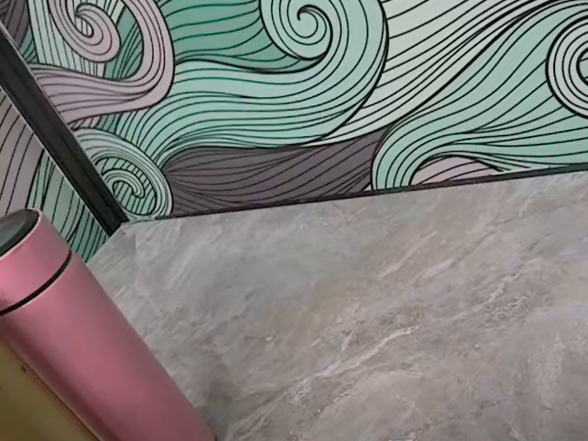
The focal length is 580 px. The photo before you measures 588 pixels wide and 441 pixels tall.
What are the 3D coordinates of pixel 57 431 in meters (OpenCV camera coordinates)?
(-0.139, 0.120, 0.359)

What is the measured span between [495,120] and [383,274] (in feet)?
0.677

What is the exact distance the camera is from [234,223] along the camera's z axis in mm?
787

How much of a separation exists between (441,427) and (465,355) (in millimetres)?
65

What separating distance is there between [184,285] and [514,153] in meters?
0.407

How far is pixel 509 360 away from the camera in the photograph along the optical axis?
419 millimetres

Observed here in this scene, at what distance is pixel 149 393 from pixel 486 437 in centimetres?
24.0

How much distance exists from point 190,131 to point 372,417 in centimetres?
50.5

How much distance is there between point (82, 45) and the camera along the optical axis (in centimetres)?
82.2

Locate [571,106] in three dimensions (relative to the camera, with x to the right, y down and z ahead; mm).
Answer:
(284, -107, 580)

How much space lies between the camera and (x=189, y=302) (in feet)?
2.223

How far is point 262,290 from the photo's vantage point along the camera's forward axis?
63.5 cm

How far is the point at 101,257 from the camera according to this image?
87.6 centimetres

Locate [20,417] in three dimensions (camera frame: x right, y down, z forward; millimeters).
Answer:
(-153, 106, 342)

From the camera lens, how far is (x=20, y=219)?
383 millimetres

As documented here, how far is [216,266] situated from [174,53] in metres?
0.252

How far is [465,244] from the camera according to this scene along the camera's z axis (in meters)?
0.550

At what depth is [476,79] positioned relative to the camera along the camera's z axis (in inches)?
23.99
